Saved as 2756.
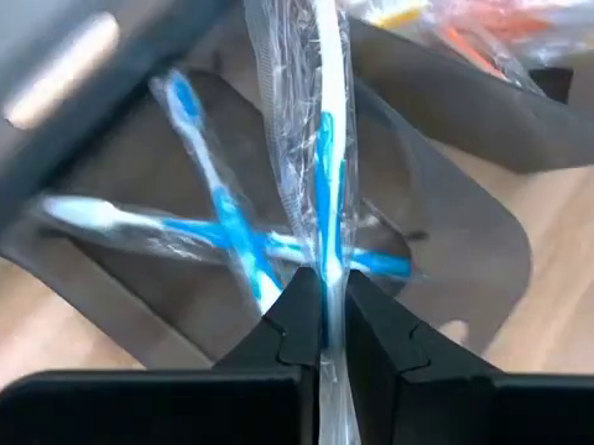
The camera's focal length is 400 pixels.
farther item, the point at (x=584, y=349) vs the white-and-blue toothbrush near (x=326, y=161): point at (x=584, y=349)
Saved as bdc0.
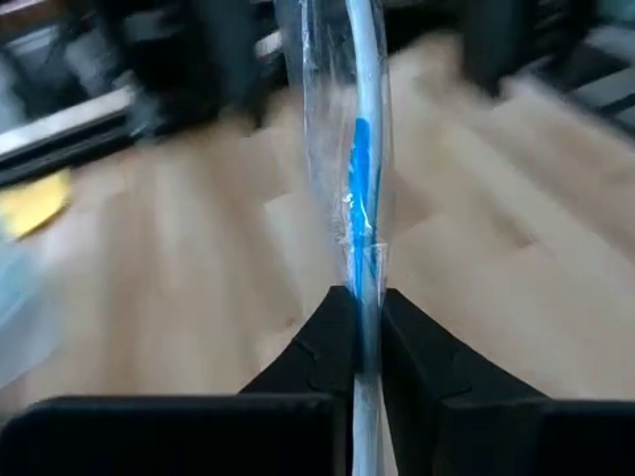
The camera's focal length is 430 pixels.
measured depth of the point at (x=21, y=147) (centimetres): 59.2
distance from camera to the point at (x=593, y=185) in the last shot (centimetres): 35.4
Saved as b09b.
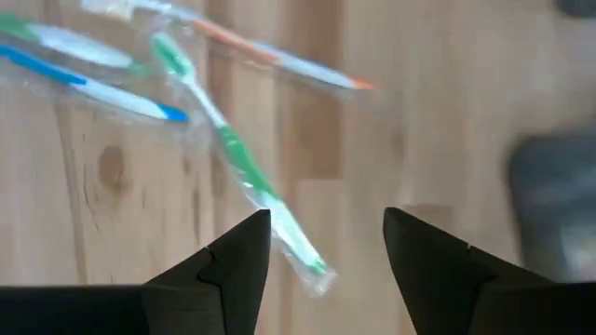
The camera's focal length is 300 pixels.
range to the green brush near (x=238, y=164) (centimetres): 20.3
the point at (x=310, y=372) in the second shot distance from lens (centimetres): 6.5
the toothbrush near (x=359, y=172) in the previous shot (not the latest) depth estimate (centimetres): 11.2
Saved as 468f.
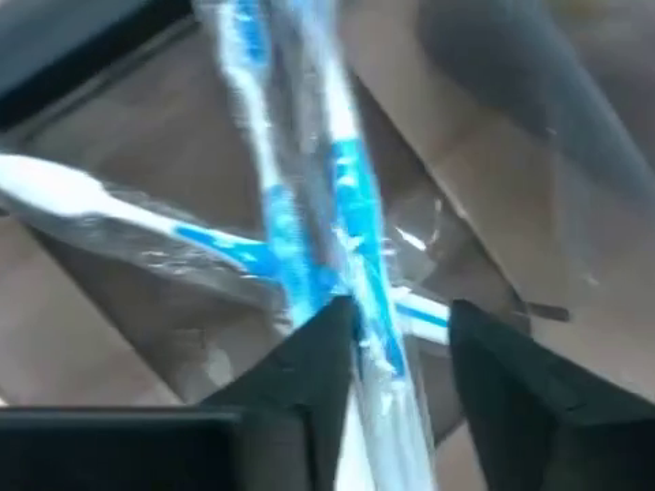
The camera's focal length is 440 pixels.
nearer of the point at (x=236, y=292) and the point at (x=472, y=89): point at (x=236, y=292)
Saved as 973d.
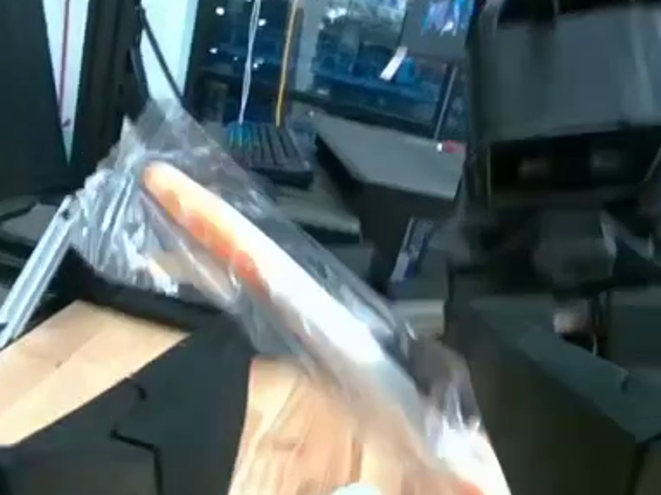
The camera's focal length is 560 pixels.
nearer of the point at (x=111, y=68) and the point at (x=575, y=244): point at (x=575, y=244)
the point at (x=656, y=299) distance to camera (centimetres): 15.8
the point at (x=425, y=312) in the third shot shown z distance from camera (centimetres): 7.9
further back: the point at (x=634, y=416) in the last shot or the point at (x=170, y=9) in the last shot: point at (x=170, y=9) in the last shot
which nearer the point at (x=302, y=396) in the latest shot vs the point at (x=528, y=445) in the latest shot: point at (x=528, y=445) in the latest shot
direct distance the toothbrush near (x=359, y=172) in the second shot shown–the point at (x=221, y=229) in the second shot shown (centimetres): 31.9
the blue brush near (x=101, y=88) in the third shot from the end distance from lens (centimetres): 19.1
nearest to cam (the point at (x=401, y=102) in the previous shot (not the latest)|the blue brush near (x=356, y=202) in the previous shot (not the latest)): blue brush near (x=356, y=202) in the previous shot (not the latest)
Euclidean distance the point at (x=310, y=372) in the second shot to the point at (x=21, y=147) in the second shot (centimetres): 68.0
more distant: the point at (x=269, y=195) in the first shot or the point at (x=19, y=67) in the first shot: point at (x=269, y=195) in the first shot
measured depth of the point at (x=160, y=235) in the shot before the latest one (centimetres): 13.2
